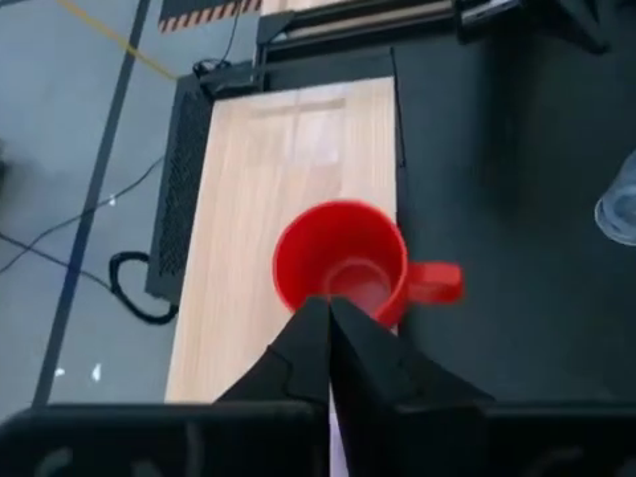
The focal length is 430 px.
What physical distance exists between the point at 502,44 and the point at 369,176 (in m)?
0.337

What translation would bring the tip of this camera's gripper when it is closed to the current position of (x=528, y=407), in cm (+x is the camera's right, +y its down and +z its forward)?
(1.5, -0.6, -7.3)

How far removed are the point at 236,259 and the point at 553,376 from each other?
32.4 centimetres

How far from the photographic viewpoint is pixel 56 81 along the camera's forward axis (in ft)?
7.088

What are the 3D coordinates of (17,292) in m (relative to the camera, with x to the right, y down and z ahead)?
(-1.255, 0.224, 1.691)

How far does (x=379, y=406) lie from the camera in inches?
2.53

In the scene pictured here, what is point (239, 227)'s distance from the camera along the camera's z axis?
0.403 m

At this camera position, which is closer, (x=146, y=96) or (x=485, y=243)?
(x=485, y=243)

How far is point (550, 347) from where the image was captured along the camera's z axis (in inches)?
17.16

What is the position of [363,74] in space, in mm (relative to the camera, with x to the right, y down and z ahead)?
(63, -233, 618)

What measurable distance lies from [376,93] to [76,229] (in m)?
1.705

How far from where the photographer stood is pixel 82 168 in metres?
1.865

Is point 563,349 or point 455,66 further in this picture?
point 455,66

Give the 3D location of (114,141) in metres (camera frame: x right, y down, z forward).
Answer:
(-0.922, -0.441, 1.875)

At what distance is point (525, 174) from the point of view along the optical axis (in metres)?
0.507

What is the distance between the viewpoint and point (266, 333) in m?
0.357

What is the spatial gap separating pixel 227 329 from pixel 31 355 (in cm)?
161.1

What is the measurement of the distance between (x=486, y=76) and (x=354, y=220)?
0.391 metres

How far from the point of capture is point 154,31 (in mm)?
2099

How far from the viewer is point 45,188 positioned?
1.881 m

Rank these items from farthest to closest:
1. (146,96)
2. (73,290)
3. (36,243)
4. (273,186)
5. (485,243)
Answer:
(146,96)
(36,243)
(73,290)
(485,243)
(273,186)

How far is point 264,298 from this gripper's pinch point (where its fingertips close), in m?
0.266

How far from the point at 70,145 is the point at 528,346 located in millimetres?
2114

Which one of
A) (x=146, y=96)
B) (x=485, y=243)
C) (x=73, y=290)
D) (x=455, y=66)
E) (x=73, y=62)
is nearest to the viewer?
(x=485, y=243)

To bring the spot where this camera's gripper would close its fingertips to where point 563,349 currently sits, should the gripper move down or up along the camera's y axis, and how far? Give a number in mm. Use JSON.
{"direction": "down", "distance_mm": 88}

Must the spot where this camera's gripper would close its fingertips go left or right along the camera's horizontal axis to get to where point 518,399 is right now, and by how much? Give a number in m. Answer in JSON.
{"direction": "right", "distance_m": 0.191}

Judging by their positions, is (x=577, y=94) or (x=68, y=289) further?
(x=68, y=289)
